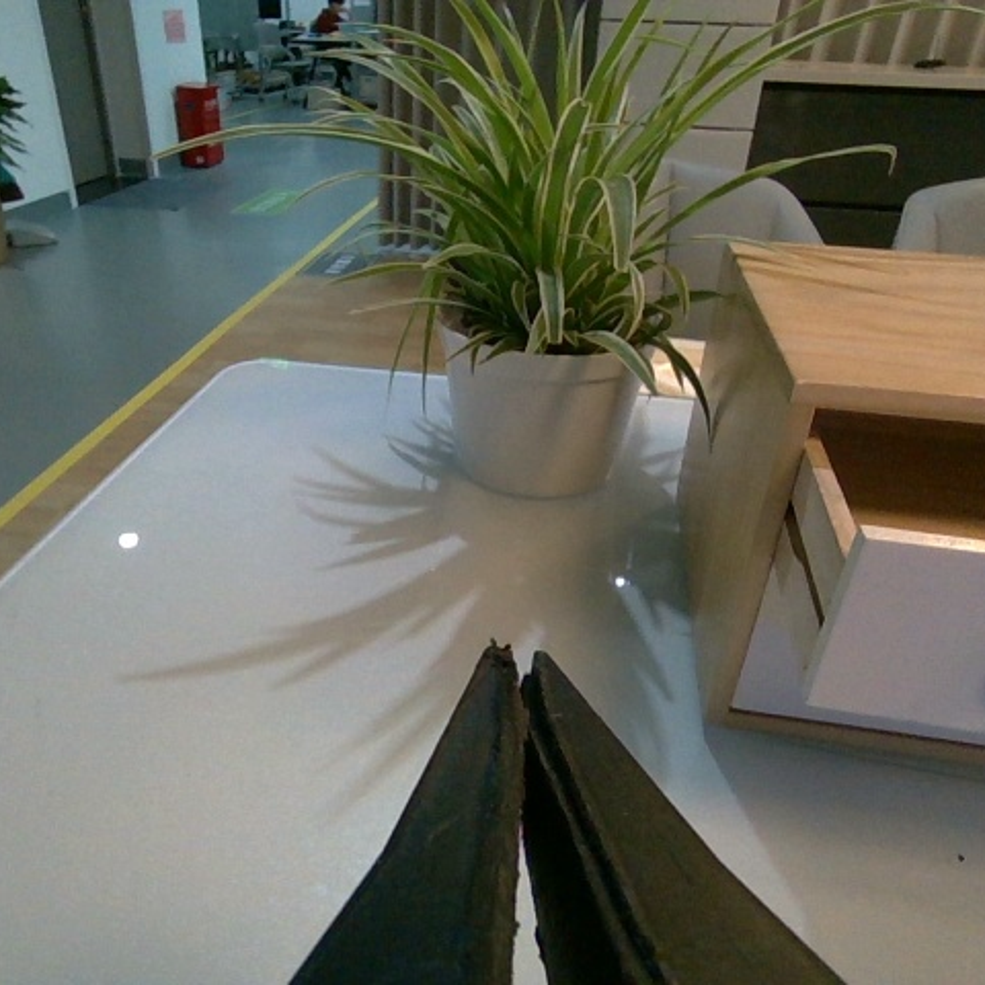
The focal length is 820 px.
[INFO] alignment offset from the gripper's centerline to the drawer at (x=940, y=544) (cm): 15.8 right, 7.7 down
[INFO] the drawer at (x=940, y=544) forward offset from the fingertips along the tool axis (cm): 15.0
